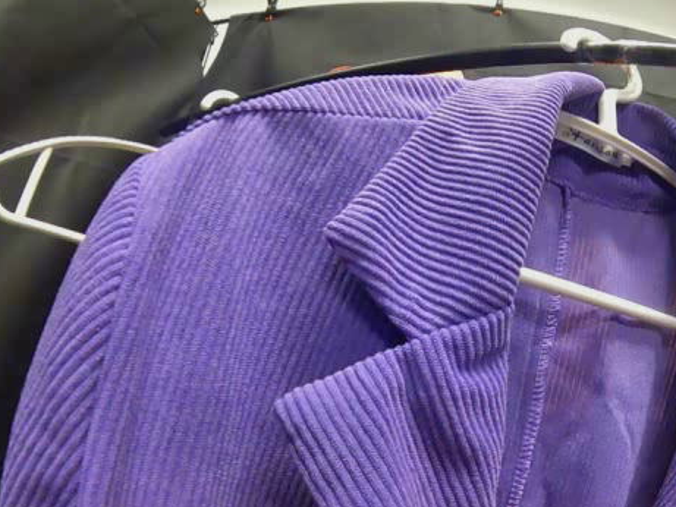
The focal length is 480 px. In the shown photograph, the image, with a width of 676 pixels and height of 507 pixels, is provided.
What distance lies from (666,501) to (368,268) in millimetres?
163

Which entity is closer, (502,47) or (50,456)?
(50,456)

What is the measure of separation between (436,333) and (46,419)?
11.0 centimetres

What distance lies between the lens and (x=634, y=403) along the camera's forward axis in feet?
0.557

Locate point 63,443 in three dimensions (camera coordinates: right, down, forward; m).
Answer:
(-0.073, 0.051, 0.097)

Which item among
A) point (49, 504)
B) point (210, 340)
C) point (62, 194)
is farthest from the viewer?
point (62, 194)

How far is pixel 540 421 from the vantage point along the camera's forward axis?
0.175 metres

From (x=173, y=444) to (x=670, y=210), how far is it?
0.252 metres

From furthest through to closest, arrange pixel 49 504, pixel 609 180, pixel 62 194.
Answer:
pixel 62 194 → pixel 609 180 → pixel 49 504

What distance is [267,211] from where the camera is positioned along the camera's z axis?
153mm

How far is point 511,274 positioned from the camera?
0.432 ft

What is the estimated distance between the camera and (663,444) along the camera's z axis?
0.156m

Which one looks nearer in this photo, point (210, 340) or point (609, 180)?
point (210, 340)

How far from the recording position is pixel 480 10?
90.6 cm

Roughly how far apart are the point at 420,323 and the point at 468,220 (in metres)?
0.039

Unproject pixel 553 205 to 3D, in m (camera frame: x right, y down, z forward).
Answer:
(0.100, -0.029, 0.204)

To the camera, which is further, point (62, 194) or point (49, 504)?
point (62, 194)

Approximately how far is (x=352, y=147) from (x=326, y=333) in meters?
0.074

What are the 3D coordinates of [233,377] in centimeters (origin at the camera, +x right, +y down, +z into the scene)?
(-3.1, 4.0, 13.2)

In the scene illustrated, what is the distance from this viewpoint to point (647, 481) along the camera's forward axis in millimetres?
150

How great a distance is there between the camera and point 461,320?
130mm

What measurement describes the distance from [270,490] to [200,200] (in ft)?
0.342

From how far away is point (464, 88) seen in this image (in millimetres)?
175
